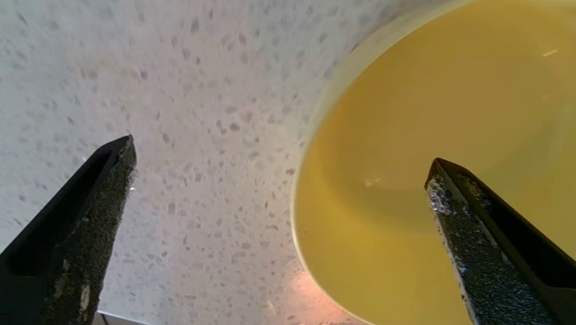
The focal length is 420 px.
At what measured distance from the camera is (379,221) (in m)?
0.183

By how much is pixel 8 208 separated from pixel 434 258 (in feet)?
0.571

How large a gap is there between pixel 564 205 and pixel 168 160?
150mm

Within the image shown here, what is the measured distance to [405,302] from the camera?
6.38 inches

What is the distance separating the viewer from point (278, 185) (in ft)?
0.581

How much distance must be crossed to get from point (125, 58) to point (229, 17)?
0.129ft

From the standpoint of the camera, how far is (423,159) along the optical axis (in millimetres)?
179

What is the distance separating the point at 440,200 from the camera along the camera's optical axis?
11.9cm

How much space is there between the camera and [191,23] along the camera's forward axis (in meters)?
0.144

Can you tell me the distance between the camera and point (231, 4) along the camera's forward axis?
14.3cm

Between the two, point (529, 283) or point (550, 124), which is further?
point (550, 124)

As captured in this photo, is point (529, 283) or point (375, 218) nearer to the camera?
point (529, 283)

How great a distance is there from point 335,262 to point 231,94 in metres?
0.072

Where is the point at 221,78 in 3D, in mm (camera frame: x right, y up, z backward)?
(-24, 31, -154)

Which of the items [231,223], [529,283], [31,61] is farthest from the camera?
[231,223]

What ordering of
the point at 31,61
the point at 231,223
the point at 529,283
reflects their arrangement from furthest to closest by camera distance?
the point at 231,223 > the point at 31,61 > the point at 529,283

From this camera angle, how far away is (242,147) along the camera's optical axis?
16.8 centimetres

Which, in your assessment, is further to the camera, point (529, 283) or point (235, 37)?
point (235, 37)

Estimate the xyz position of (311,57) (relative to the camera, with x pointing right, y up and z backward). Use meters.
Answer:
(0.008, 0.038, -0.156)

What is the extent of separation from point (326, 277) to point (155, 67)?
0.310 ft

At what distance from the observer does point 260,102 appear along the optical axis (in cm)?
16.1

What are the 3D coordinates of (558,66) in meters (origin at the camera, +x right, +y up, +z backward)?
(0.093, 0.033, -0.159)

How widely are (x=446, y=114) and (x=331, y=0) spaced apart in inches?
2.49
